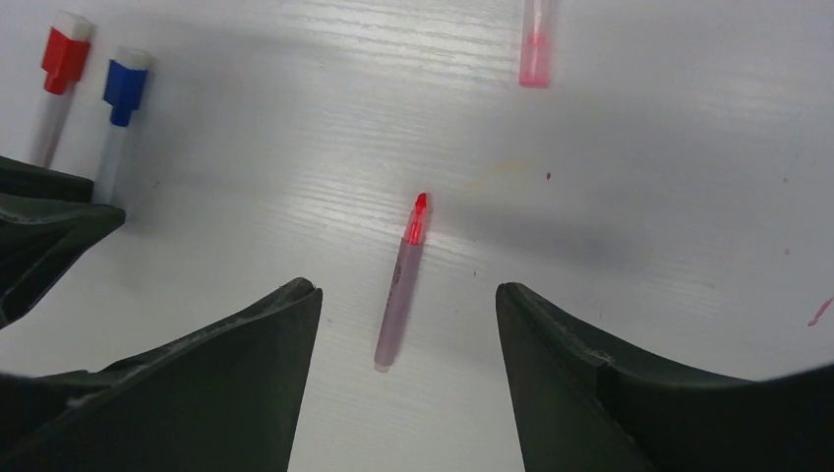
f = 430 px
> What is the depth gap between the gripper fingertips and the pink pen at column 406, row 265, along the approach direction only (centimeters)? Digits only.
5.0
